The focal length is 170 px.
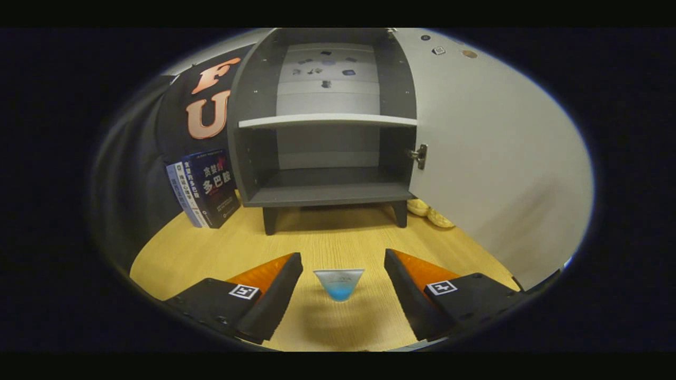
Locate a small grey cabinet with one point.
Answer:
[326, 195]

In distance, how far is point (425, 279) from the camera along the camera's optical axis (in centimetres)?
8.2

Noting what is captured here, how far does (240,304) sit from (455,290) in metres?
0.107

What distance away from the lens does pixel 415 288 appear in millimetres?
74

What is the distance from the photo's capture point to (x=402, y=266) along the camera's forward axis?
0.350 feet

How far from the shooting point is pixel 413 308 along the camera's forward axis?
2.44 inches

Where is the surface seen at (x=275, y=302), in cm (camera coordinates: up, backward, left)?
(-7.2, -7.0, 3.6)

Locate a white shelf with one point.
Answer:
[326, 121]

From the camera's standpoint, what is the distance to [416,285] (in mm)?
77

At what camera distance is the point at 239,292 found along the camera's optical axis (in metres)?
0.062

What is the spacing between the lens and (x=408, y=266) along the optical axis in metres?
0.106

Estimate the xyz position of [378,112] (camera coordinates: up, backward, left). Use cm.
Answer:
(21.9, -37.4, -9.9)

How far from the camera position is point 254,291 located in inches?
2.64
